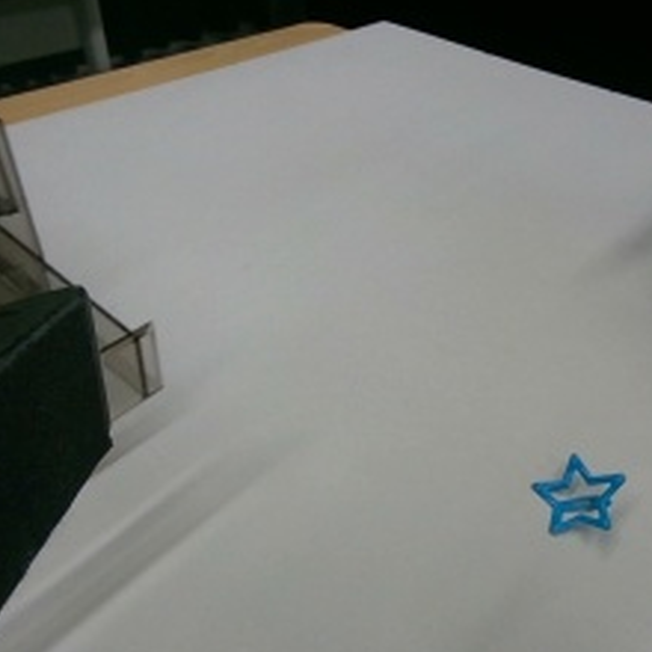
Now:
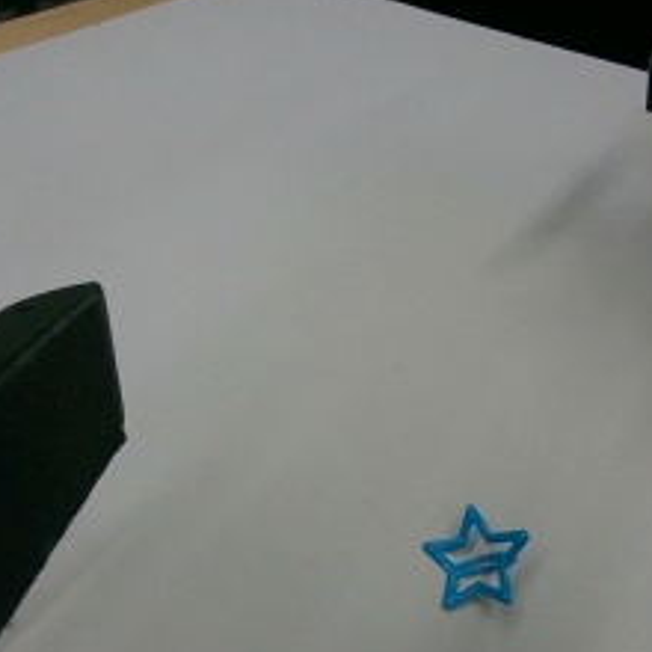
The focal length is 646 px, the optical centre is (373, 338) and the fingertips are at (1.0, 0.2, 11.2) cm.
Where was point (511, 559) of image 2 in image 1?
[608, 499]
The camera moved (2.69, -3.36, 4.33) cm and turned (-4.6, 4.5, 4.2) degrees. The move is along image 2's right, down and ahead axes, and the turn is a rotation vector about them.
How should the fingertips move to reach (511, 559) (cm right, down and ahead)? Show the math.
Same point in image 1: (608, 499)
Lens distortion: small
With the camera's turn undone = (608, 499) rotated by (4.6, -4.5, -4.2) degrees = (558, 427)
Parallax in y = 427 - 559 = -132 px
Pixels from centre = 427 - 338 = 89 px
Depth = (focal length * move down - pixels from centre * move ahead) / parallax = (646 * (-3.36) - 89 * 4.33) / (-132) = (-2170.56 - 385.37) / (-132) = -2555.93 / (-132) = 19.4 cm
Right of the camera = (x - centre x) * depth / focal length = (511 - 373) * 19.4 / 646 = 4.1 cm
Down from the camera = (y - centre y) * depth / focal length = (559 - 338) * 19.4 / 646 = 6.6 cm
From the fingertips = (right, down, depth) - fingertips = (4.1, 6.6, 19.4) - (1.0, 0.2, 11.2) = (3.1, 6.4, 8.2) cm
Between the fingers? no
